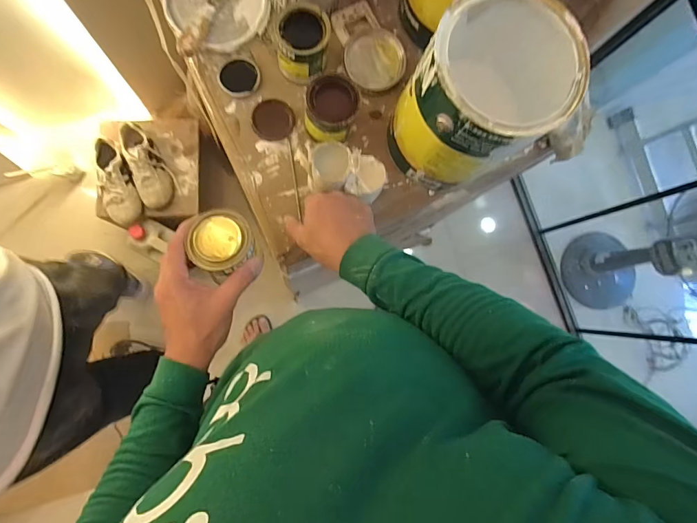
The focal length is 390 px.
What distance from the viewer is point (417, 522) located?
185 mm

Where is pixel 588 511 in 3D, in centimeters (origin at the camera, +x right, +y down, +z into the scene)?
(10.6, 11.1, 17.8)

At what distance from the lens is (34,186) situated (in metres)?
1.252

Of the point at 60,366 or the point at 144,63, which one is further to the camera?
the point at 144,63

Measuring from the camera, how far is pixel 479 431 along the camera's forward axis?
0.257 metres

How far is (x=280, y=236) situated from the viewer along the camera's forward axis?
56.3cm

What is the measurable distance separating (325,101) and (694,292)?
4.951 ft

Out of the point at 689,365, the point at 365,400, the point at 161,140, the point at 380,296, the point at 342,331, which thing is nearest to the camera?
the point at 365,400

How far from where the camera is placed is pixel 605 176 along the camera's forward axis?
167.2cm

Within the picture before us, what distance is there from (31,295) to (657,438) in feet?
2.170

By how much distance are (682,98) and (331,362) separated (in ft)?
5.659

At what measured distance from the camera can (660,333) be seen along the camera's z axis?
58.26 inches

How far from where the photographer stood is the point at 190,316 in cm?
39.5

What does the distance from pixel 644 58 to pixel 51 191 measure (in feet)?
6.958

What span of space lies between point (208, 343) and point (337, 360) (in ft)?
0.572

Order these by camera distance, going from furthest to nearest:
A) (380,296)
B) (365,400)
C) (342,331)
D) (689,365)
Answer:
(689,365)
(380,296)
(342,331)
(365,400)

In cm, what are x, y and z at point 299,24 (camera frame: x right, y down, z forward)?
(-7.4, -35.2, 58.0)

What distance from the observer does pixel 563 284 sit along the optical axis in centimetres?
152.8

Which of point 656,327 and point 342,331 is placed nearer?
point 342,331

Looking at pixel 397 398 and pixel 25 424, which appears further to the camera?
pixel 25 424

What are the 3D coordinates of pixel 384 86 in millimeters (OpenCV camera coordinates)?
(53, -260, 586)

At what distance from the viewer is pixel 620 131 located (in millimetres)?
1598

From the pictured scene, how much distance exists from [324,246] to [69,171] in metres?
1.255
